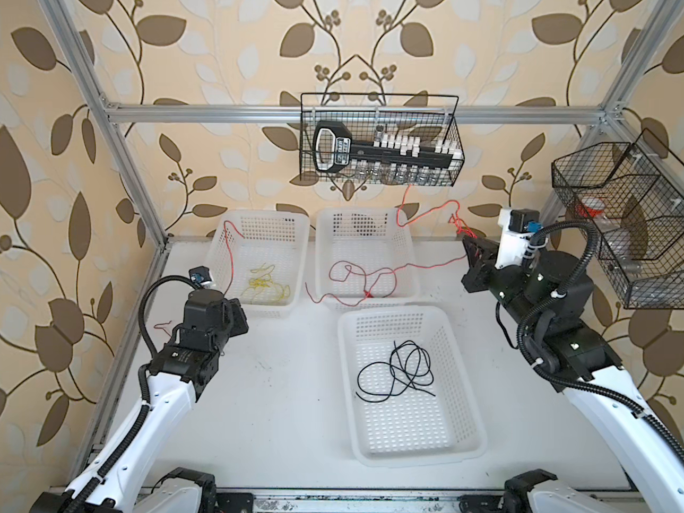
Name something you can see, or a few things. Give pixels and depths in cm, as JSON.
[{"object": "black cable", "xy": [407, 367], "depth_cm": 93.0}, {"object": "black tool with handle", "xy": [335, 149], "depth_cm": 85.3}, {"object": "red capped item", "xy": [590, 207], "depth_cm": 81.6}]
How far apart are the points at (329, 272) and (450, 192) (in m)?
0.415
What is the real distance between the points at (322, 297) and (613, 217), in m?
0.655
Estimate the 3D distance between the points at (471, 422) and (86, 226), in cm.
95.0
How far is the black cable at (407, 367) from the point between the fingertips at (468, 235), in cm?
38.2
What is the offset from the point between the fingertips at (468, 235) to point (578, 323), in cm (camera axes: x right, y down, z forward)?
9.4, 13.7, -15.1
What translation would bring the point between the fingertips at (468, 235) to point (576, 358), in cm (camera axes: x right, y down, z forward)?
6.2, 17.6, -19.7
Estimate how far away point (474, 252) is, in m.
0.669
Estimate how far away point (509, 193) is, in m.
1.125
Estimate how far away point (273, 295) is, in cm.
108.3
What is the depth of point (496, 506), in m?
0.756
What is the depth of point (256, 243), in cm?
119.4
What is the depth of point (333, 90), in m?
0.902
